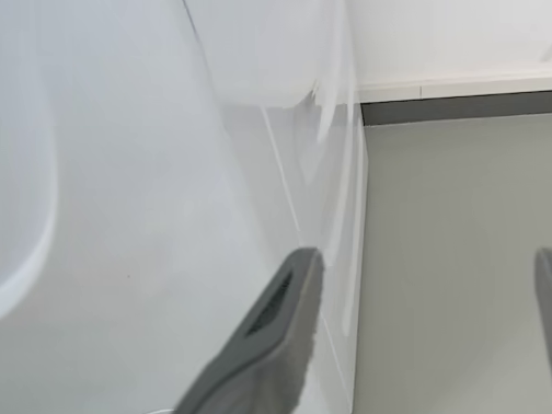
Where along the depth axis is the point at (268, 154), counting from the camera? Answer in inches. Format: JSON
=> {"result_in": 12.3}
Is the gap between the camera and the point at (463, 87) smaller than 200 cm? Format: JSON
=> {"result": true}
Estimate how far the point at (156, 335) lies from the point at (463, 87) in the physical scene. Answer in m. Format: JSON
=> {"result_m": 0.653}
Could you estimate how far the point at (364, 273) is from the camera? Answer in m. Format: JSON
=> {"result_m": 0.681}
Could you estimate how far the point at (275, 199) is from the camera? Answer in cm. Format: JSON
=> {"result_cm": 31.9}
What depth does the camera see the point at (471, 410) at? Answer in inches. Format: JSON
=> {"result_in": 20.1}
